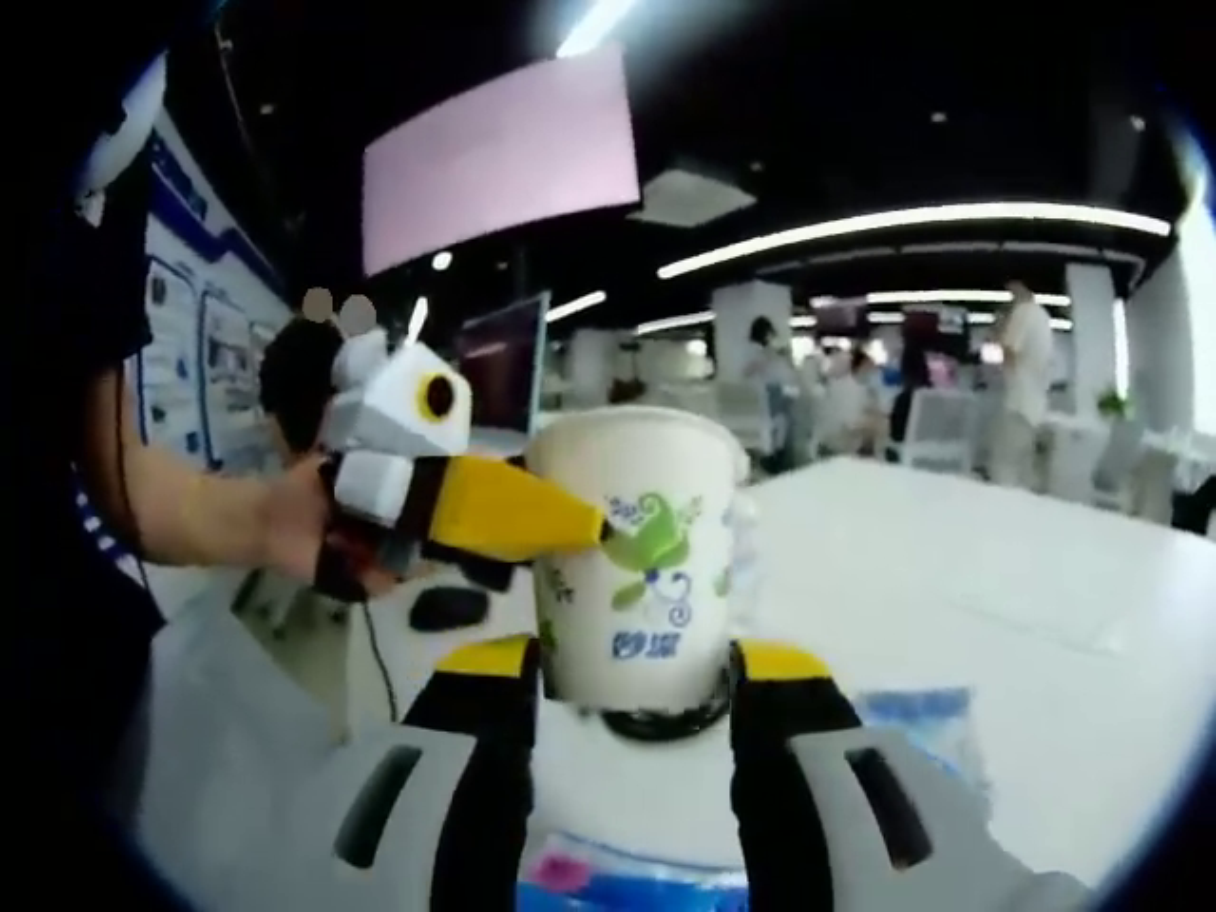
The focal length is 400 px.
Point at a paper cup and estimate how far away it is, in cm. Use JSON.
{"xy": [631, 612], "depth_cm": 9.4}
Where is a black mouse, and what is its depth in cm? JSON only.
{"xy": [441, 608], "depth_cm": 39.1}
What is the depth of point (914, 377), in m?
1.974
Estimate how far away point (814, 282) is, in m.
4.562
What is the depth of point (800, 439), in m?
2.883
